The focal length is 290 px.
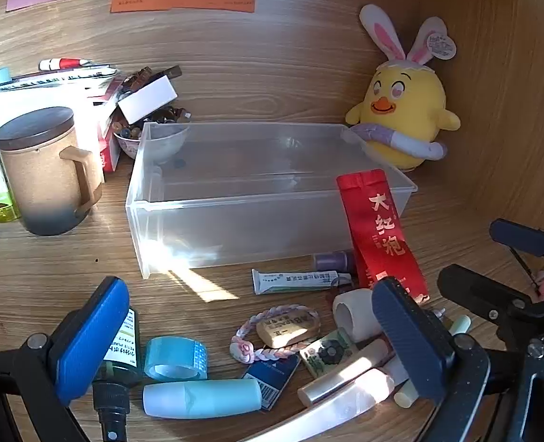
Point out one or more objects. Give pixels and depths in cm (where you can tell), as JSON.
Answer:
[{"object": "lidded mug", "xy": [44, 169], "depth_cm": 19.7}, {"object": "dark spray bottle", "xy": [118, 369], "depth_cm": 14.0}, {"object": "braided bracelet", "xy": [247, 348]}, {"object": "pale blue tube", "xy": [201, 400], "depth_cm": 14.5}, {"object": "white paper strip", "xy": [299, 426], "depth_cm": 13.1}, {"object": "cluttered wooden tabletop", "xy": [13, 274], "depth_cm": 19.3}]

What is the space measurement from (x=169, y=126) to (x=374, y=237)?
246 mm

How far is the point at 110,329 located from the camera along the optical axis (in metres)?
0.085

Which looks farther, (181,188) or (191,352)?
(181,188)

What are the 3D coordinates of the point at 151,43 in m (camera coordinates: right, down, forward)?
(-0.167, -0.248, 0.333)

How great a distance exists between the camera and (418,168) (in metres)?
0.474

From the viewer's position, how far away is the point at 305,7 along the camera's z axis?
1.187 feet

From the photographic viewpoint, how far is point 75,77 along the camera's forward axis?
24.4 cm

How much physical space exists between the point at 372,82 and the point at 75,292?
49.3cm

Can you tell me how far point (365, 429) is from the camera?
0.152 metres

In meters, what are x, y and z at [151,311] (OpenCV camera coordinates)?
(-0.092, 0.072, 0.206)

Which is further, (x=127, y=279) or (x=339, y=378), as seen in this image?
(x=127, y=279)

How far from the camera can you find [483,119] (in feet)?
1.136

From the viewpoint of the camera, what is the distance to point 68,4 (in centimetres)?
24.6

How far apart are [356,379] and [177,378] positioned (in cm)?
11.0

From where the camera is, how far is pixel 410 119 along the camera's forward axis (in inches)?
14.64

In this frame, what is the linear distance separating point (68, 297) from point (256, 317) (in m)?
0.157

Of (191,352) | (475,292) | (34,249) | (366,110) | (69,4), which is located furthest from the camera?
(366,110)
